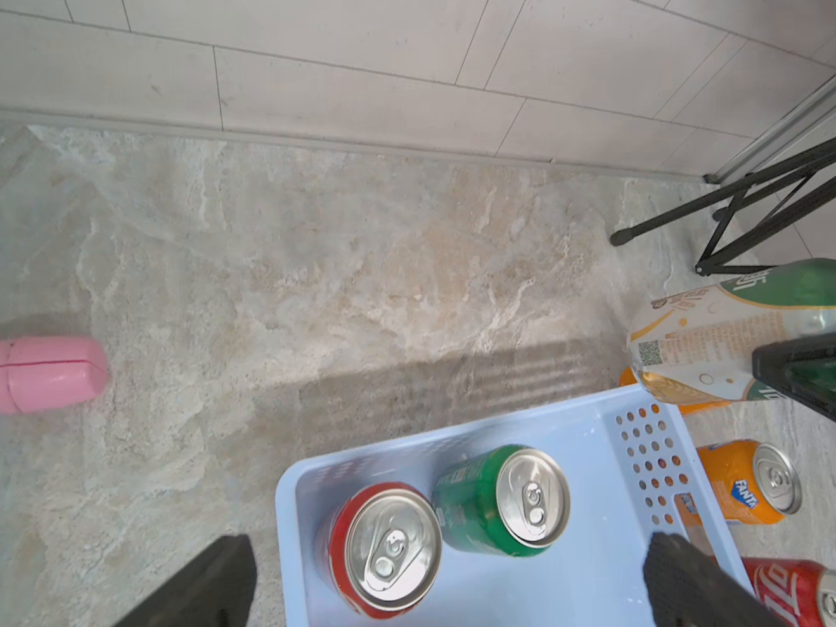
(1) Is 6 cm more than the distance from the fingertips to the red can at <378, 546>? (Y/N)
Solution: N
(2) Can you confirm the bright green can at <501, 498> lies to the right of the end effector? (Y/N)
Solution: Y
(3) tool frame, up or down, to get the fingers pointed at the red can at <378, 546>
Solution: down
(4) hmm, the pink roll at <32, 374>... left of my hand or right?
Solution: left
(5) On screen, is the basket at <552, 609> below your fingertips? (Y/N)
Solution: Y
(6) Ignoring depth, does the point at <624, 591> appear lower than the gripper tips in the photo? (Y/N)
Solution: Y
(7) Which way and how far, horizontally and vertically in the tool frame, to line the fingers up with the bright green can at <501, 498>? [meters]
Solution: right by 0.029 m / down by 0.122 m
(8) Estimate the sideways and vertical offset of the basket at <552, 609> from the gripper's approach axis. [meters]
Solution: right by 0.082 m / down by 0.274 m
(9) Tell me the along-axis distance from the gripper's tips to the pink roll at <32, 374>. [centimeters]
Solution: 14.6 cm
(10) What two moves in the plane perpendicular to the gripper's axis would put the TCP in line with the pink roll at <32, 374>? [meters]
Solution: left by 0.248 m / down by 0.058 m
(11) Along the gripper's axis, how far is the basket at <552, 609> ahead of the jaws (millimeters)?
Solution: 142 mm
